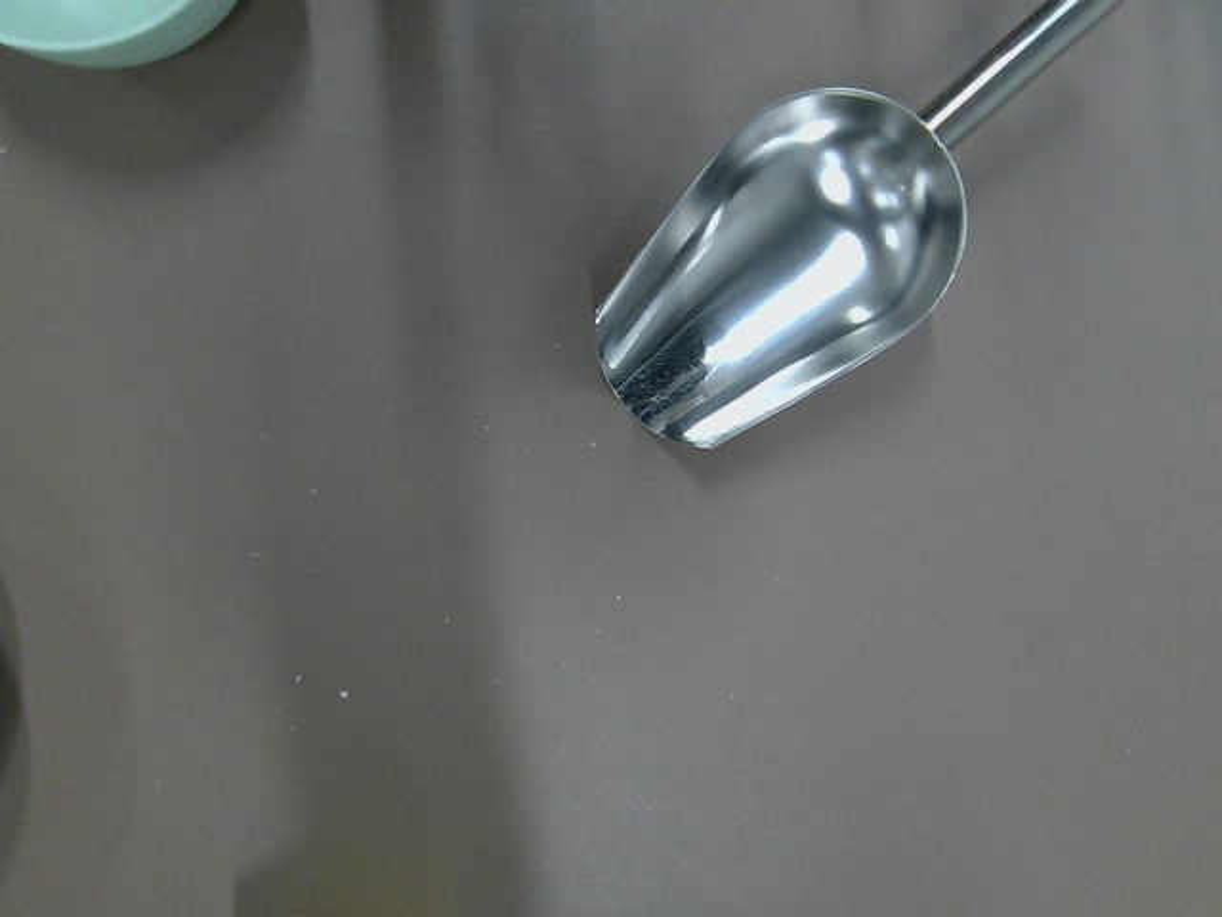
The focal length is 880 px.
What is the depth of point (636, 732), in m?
0.356
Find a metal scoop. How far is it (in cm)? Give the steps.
Pixel: (812, 247)
Edge pixels: (769, 108), (951, 277)
Span in pixels = √((951 − 769)² + (277 − 108)²) = 248 px
Actual span ≈ 8.9 cm
Depth = focal length × actual span / span in pixels = 880 × 8.9 / 248 = 31.6 cm
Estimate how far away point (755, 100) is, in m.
0.359
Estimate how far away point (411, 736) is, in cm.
35.6
